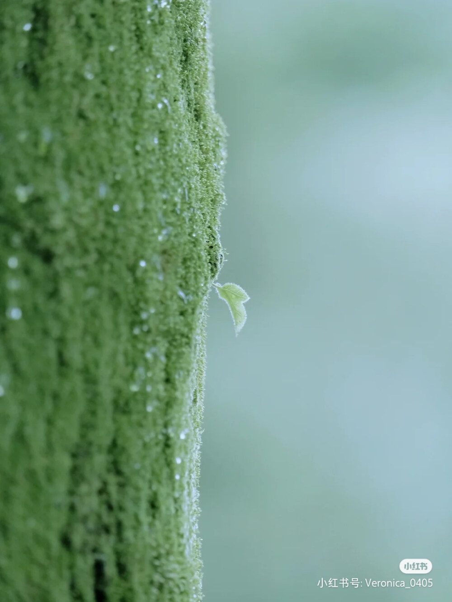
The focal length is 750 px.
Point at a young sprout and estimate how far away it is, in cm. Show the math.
Location: (234, 302)
Edges: (226, 283), (242, 326)
Size in pixels = √((242 − 226)² + (326 − 283)²) = 46 px
Actual size ≈ 1.4 cm
Distance = focal length × actual size ÷ size in pixels = 750 × 1.4 ÷ 46 = 22.8 cm
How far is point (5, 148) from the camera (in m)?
0.163
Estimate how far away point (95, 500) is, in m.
0.166
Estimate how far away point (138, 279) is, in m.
0.175
